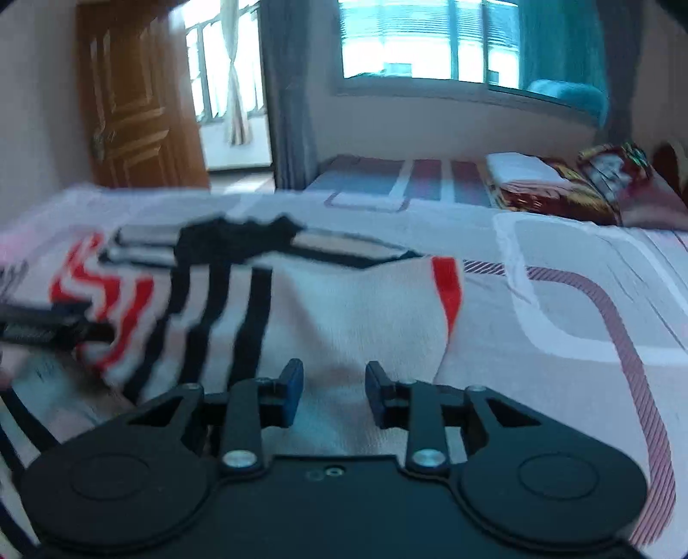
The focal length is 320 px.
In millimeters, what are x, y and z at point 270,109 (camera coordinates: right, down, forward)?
(-384, -1067, 1592)

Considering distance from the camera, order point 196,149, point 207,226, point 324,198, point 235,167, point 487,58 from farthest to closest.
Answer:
point 235,167, point 196,149, point 487,58, point 324,198, point 207,226

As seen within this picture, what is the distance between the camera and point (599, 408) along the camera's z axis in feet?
0.46

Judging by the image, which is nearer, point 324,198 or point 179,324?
point 179,324

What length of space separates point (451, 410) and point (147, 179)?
2240 millimetres

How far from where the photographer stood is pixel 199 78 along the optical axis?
9.157 feet

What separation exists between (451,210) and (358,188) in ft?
3.12

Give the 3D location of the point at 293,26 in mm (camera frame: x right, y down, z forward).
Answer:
(-238, -1446, 1265)

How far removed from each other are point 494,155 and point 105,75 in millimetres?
2205

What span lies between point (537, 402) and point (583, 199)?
1139 millimetres

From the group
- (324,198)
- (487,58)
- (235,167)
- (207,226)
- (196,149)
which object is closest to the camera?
(207,226)

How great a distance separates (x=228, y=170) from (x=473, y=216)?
3641mm

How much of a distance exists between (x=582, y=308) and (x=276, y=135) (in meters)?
1.83

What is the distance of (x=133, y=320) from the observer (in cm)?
21.1

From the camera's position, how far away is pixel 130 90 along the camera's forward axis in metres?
1.38

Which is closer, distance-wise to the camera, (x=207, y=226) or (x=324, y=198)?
(x=207, y=226)

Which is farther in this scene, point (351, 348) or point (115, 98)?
point (115, 98)

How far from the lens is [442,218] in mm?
347

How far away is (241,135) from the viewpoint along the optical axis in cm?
324.5

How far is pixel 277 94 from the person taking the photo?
1.51m

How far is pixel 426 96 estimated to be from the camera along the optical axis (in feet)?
4.77

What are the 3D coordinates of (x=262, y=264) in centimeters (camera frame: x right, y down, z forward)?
(-6.8, -2.7, 28.1)

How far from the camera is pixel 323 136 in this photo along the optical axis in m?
1.70
